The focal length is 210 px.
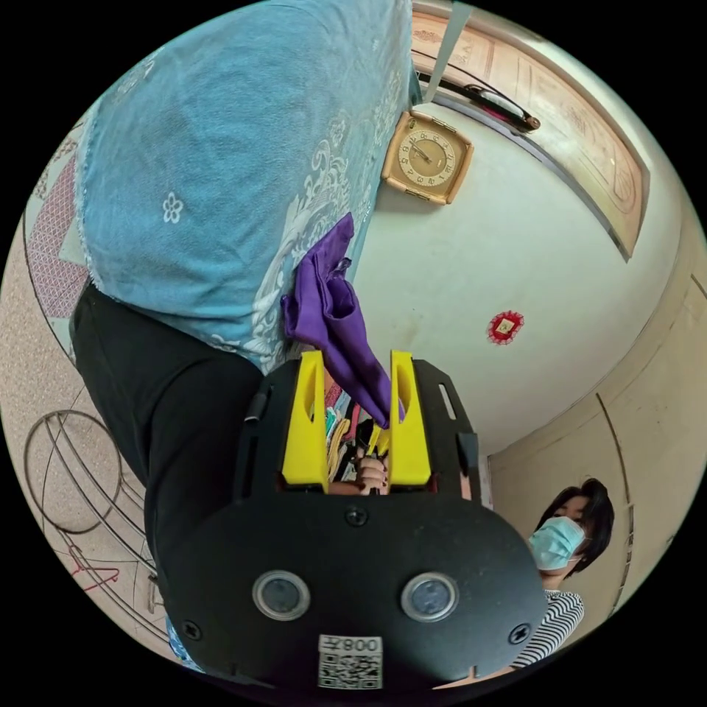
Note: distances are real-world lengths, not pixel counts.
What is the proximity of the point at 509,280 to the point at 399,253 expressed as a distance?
0.735 m

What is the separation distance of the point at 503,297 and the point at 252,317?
1.468 m

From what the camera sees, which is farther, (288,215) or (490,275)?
(490,275)

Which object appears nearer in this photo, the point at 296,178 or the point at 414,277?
the point at 296,178

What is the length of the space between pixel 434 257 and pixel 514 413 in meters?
1.966

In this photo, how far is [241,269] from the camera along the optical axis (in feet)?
0.497

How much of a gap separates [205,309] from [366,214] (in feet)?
2.865

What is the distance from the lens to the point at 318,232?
0.308 m

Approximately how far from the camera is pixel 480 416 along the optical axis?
6.610ft

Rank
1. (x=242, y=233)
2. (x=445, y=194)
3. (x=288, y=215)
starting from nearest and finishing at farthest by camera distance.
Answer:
(x=242, y=233)
(x=288, y=215)
(x=445, y=194)

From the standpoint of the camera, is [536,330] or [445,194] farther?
[536,330]

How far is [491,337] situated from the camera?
1.352 metres

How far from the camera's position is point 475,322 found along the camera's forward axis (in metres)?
1.302

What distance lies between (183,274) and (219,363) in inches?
4.01

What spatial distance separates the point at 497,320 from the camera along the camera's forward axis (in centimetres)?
125.1

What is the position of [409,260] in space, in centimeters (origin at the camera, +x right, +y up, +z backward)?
(30.9, 57.6, -110.8)

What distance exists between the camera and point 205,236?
0.373 ft

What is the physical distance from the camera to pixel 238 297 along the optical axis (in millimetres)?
170

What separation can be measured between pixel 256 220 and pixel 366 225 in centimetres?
96.3

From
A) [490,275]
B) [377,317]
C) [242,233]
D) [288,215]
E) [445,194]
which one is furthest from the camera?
[377,317]

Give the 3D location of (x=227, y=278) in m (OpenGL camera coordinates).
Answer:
(-0.110, 0.068, -0.148)

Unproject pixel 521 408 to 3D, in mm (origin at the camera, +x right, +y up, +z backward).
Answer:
(1814, -542, -1811)

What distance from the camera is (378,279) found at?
1227 mm
